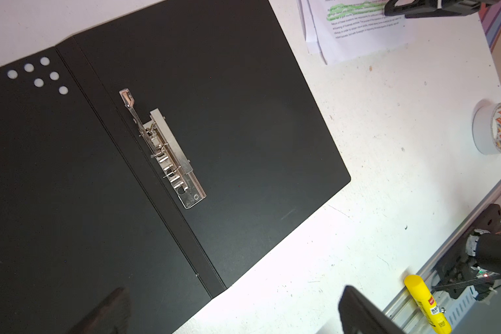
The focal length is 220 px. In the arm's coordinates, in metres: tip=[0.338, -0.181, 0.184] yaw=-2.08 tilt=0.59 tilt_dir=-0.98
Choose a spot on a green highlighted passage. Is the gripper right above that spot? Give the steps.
Green highlighted passage: at (341, 10)
Spot straight below the gripper: (185, 232)
Error right in the picture ≈ 0.229 m
Error up in the picture ≈ 0.296 m
Picture right, in the arm's axes = (cos(yaw), sin(yaw)) = (cos(-2.08), sin(-2.08)) = (-0.487, -0.873)
Picture up, in the arm's axes = (-sin(yaw), cos(yaw)) = (0.873, -0.487)
Move = error right × picture right + error up × picture up = 0.229 × (-0.487, -0.873) + 0.296 × (0.873, -0.487) = (0.147, -0.344) m
New position = tip + move = (0.338, -0.181) + (0.147, -0.344) = (0.485, -0.525) m
Length of the move = √(0.147² + (-0.344)²) = 0.374 m
Lined up (within 0.02 m)? 0.374 ≥ 0.02, so no
